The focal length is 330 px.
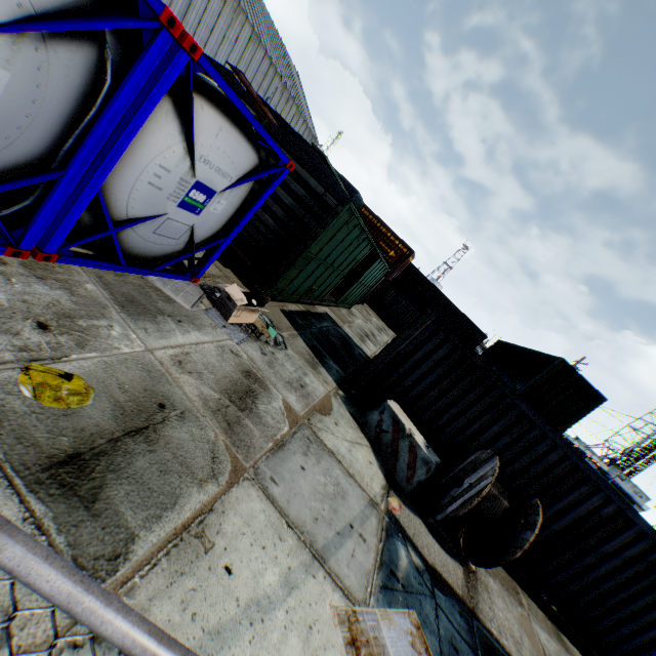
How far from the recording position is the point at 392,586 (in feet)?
14.0

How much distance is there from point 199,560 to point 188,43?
15.8 feet

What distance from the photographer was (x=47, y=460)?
2.45 metres

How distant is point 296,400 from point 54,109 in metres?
5.01

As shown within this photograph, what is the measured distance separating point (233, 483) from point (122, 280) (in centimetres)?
340

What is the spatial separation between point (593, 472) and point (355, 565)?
6202mm

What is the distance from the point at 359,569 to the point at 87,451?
11.0 feet

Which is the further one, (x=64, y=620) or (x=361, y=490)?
(x=361, y=490)

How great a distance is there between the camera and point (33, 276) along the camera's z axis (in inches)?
144

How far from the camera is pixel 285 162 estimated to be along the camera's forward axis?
19.1 feet

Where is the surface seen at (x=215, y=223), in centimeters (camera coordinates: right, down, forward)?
(-202, -187, 589)

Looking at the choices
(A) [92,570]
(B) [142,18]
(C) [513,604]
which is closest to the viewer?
(A) [92,570]

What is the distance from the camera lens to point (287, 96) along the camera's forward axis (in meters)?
43.0

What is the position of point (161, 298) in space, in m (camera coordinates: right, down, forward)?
(-2.69, -0.47, 5.30)

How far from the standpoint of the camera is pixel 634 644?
702cm

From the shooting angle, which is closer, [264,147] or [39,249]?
[39,249]

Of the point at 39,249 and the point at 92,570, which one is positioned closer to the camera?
the point at 92,570

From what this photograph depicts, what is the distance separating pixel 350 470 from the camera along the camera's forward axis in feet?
18.6

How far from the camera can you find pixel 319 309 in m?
14.0

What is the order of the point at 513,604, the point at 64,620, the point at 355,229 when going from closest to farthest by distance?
the point at 64,620 → the point at 513,604 → the point at 355,229

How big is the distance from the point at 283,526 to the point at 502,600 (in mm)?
5627

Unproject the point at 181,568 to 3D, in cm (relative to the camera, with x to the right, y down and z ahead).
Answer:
(-115, 189, 258)

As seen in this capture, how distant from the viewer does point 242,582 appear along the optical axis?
2.86 meters
